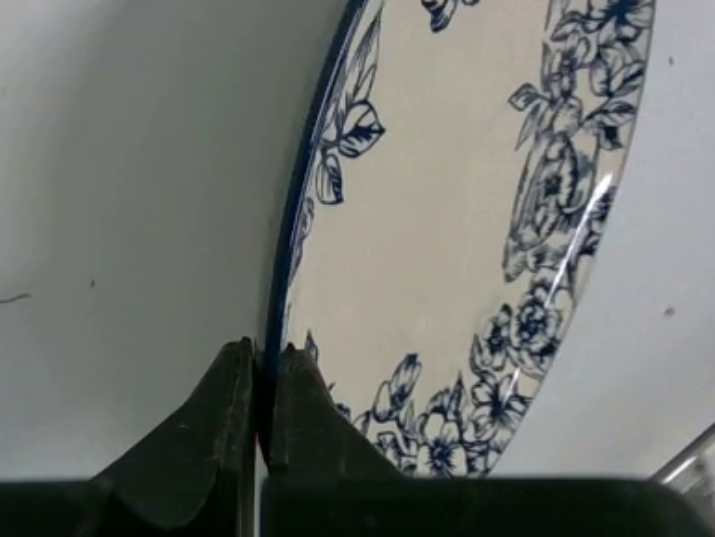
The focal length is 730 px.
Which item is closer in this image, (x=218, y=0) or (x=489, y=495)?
(x=489, y=495)

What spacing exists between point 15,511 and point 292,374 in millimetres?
93

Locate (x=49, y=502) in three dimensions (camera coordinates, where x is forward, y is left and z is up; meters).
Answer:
(0.036, 0.016, -0.012)

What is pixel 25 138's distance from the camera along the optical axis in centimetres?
18.5

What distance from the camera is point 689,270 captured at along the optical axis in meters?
0.348

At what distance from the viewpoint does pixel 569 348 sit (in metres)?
0.324

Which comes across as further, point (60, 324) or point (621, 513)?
point (60, 324)

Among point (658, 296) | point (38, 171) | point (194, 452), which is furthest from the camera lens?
point (658, 296)

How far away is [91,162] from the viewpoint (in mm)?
196

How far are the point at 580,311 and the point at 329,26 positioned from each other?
171mm

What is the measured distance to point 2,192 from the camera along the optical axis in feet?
0.612

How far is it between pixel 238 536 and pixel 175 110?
0.140 meters

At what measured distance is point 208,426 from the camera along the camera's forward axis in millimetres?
99

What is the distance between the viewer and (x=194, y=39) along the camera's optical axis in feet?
0.649

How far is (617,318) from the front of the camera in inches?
13.15

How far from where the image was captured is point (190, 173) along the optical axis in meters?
0.211

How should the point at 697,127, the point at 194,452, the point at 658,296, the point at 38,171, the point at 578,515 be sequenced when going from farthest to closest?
the point at 658,296, the point at 697,127, the point at 38,171, the point at 194,452, the point at 578,515

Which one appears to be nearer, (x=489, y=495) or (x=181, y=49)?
(x=489, y=495)

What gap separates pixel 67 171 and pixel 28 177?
0.010 metres

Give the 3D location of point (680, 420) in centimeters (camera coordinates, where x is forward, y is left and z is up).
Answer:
(39.3, -17.0, -8.0)

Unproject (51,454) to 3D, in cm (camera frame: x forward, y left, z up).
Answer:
(22.1, 9.6, -5.8)

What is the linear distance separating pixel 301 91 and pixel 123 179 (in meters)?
0.059

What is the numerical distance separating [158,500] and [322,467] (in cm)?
2.1
